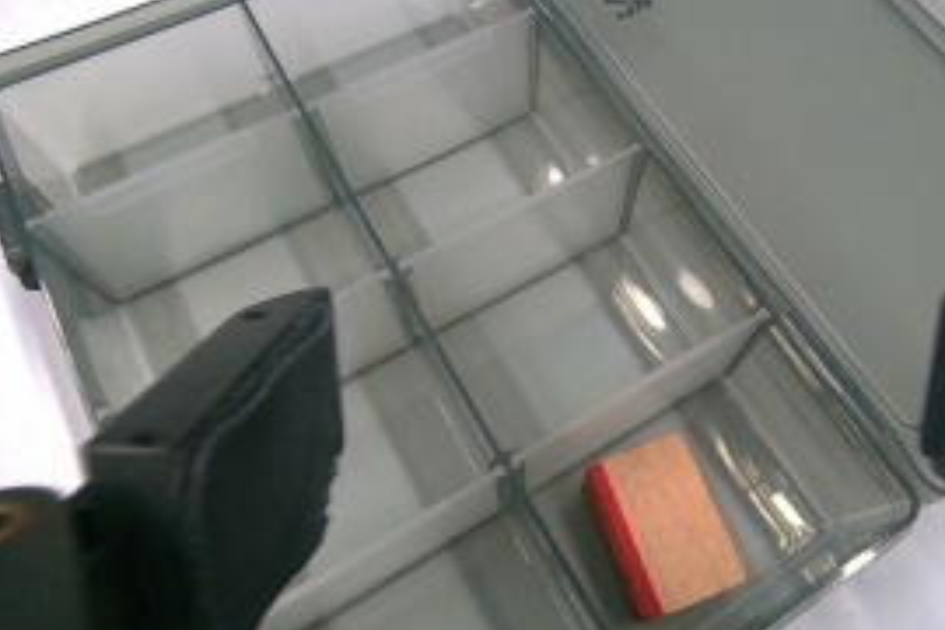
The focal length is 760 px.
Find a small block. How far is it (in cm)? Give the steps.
Position in the image: (666, 523)
Opposite edges: (630, 447), (694, 602)
Apparent span = √((694 - 630)² + (602 - 447)²) = 168 px
Physical span ≈ 3.5 cm
Depth = focal length · physical span / apparent span = 760 · 3.5 / 168 = 15.8 cm
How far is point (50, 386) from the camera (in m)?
0.188
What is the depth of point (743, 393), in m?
0.195
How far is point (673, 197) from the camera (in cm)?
17.5
